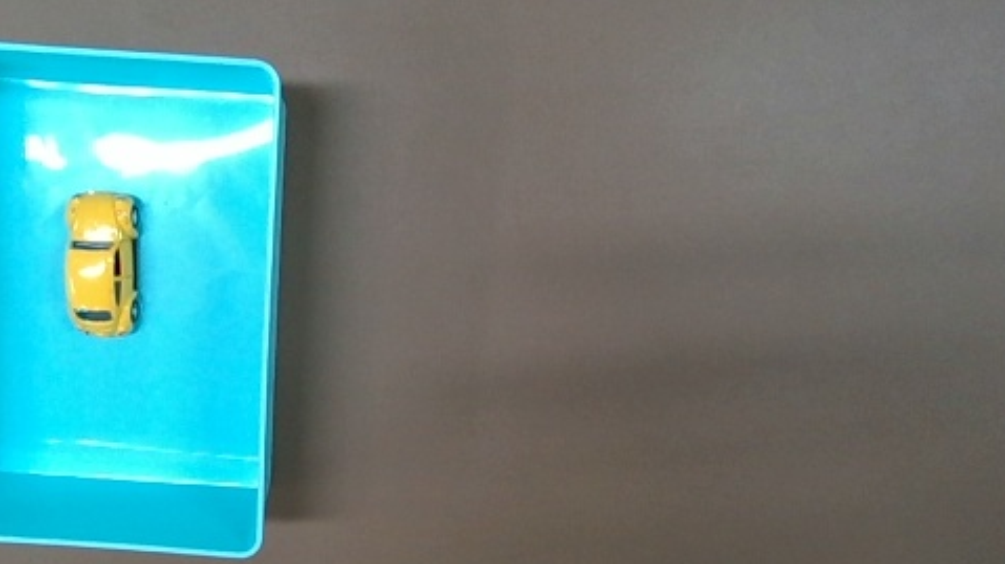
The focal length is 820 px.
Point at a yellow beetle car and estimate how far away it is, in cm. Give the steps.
Pixel: (101, 219)
Edge pixels: (100, 193), (103, 336)
Span in pixels = √((103 − 100)² + (336 − 193)²) = 143 px
Actual span ≈ 10.2 cm
Depth = focal length × actual span / span in pixels = 820 × 10.2 / 143 = 58.5 cm
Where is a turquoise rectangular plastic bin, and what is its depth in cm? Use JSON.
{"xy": [47, 432], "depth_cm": 63.3}
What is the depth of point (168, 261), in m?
0.610
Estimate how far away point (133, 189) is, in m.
0.600
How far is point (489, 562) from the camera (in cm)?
65.7
